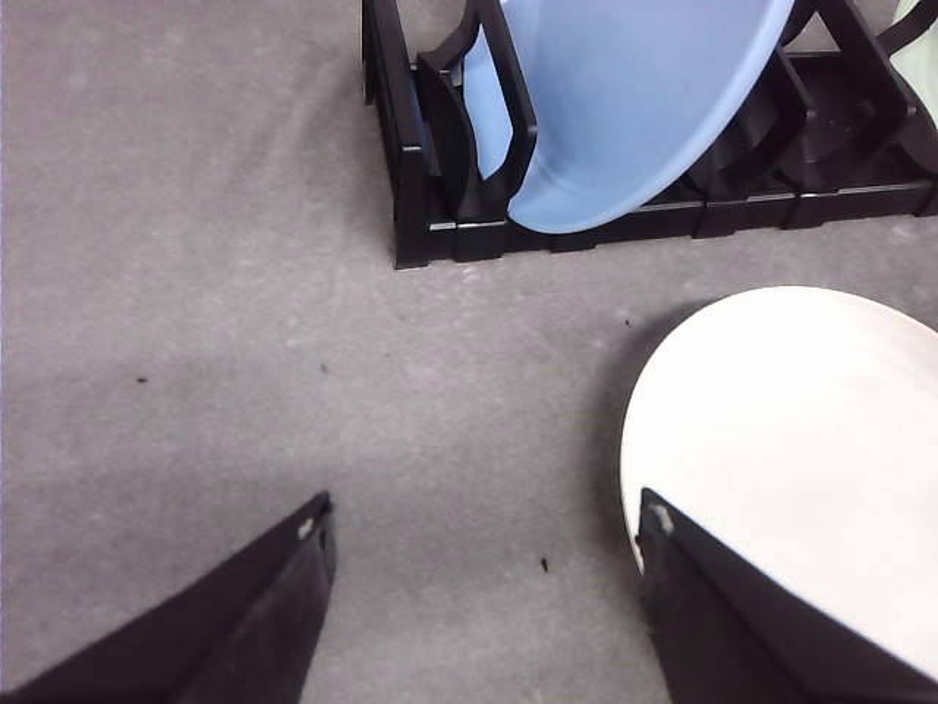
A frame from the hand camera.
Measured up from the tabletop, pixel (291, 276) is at 0.0 inches.
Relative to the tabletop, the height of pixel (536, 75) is 1.7 inches.
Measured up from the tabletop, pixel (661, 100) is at 3.8 inches.
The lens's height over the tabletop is 10.7 inches.
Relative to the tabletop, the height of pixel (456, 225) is 0.8 inches.
